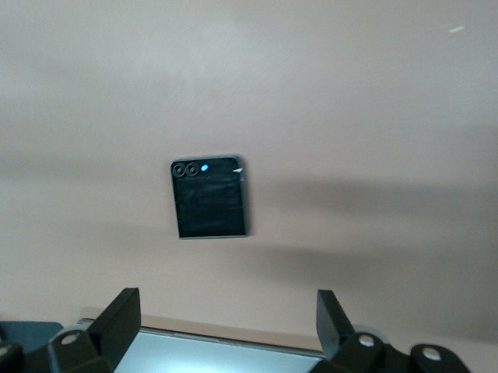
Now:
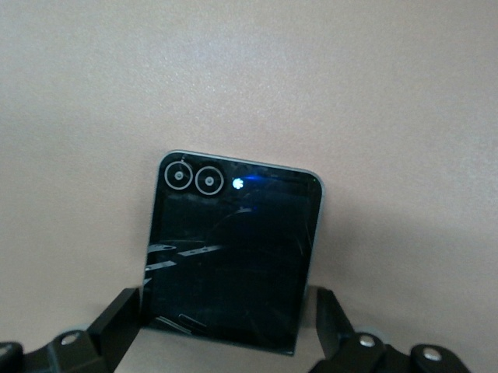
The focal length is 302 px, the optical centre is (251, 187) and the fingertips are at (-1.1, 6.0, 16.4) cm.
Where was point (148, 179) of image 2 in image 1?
[167, 175]
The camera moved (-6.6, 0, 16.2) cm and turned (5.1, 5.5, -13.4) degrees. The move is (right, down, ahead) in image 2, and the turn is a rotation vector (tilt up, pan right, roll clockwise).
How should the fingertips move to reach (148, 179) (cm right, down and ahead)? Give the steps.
Match in image 1: (167, 175)
Lens distortion: small, but the parallax is too slight for a reliable depth
Depth ≈ 14.5 cm
Right of the camera = (x - centre x) × depth / focal length = (148 - 251) × 14.5 / 302 = -4.9 cm
Down from the camera = (y - centre y) × depth / focal length = (179 - 187) × 14.5 / 302 = -0.4 cm
From the fingertips = (right, down, depth) - fingertips = (-4.9, -0.4, 14.5) - (-1.1, 6.0, 16.4) = (-3.8, -6.4, -1.9) cm
Is that point where the fingertips would close? no
